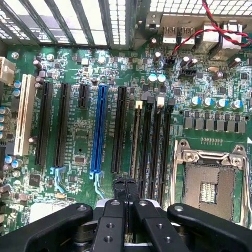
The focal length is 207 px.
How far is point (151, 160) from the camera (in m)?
0.212
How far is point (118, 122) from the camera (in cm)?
21.1
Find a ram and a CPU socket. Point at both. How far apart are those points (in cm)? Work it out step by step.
Ram: pixel (135, 142), depth: about 21.4 cm
CPU socket: pixel (208, 184), depth: about 20.8 cm
Offset across the image: about 8.4 cm
Depth offset = 21.4 - 20.8 = 0.6 cm
Straight-line distance = sqrt(offset across the image^2 + depth offset^2) = sqrt(8.4^2 + 0.6^2) = 8.4 cm
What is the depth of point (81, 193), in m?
0.220
